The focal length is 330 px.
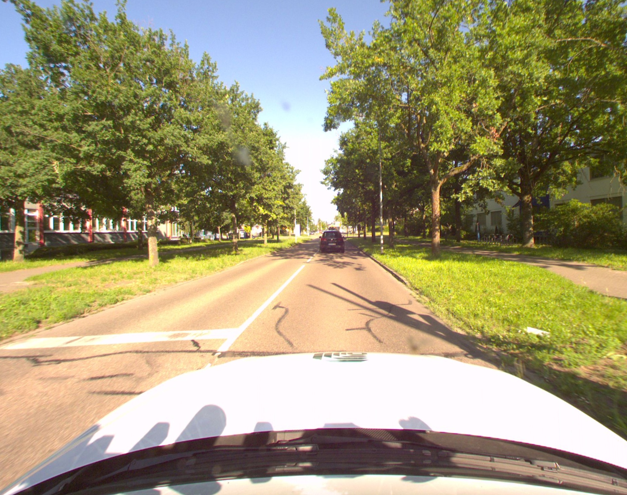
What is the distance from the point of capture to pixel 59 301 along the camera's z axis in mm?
7971

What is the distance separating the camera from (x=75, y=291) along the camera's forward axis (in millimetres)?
9966

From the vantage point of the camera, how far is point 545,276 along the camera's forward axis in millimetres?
9031

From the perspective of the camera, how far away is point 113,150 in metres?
12.0

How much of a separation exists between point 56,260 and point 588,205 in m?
34.2

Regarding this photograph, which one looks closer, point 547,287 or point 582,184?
point 547,287

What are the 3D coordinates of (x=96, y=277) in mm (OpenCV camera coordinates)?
(-7857, 1052, 12803)

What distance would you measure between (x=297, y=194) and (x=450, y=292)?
3475 centimetres

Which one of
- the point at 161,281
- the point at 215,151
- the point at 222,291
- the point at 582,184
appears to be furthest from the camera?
the point at 582,184

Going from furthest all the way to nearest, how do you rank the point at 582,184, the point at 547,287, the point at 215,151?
the point at 582,184 → the point at 215,151 → the point at 547,287

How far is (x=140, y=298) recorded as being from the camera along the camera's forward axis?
354 inches

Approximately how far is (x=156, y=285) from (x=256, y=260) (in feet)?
32.0

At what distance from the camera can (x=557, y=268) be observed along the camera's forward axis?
37.3 feet

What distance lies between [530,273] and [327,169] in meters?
19.2

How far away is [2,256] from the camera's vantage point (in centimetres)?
2716

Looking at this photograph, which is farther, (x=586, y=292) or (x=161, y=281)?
(x=161, y=281)

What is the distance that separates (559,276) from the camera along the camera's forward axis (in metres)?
9.11

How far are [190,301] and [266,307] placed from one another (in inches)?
89.7

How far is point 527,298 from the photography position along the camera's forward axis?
246 inches

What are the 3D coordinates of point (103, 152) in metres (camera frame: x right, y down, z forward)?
(-7.13, -3.24, 11.67)

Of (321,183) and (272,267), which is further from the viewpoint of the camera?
(321,183)

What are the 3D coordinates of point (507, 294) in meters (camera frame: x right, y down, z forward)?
(4.28, 1.01, 7.08)

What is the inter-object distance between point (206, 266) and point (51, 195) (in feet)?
24.6
